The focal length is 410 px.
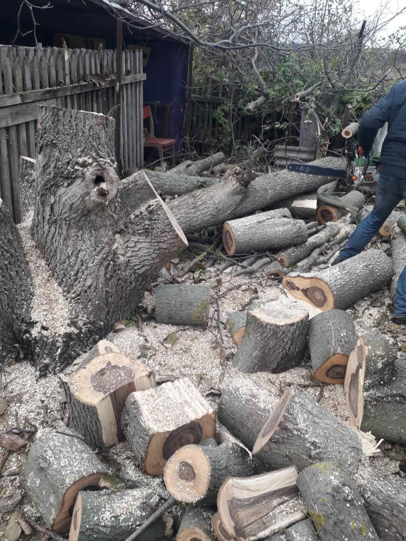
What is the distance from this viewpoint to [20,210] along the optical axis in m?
4.19

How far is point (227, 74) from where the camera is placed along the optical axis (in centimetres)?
807

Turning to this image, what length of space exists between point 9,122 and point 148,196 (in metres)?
1.75

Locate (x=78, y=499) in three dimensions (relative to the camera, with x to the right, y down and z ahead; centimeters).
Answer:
(-53, 97, 172)

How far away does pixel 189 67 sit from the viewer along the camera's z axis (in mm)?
8031

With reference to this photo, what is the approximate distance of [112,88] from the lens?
224 inches

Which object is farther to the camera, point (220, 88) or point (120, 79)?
point (220, 88)

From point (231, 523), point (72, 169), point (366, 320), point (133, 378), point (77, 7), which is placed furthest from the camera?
point (77, 7)

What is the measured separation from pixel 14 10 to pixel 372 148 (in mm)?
5543

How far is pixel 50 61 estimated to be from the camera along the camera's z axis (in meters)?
4.22

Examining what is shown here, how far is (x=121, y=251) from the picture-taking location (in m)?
2.95

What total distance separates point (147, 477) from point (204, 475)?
0.47 m

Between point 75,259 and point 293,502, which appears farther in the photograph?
point 75,259

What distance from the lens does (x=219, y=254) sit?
181 inches

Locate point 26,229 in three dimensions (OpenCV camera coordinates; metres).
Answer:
(-1.40, -0.32, 3.23)

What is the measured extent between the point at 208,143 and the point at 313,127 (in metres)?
2.40

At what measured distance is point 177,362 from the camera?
2910 millimetres

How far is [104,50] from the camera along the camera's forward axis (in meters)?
5.29

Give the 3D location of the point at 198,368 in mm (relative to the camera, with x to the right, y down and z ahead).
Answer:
(-35, 692, 2869)

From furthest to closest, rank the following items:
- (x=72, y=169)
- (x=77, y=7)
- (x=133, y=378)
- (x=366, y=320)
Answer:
(x=77, y=7) → (x=366, y=320) → (x=72, y=169) → (x=133, y=378)

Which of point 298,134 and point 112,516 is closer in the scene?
point 112,516

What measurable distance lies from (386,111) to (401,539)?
3.46m

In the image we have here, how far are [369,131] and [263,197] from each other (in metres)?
1.50
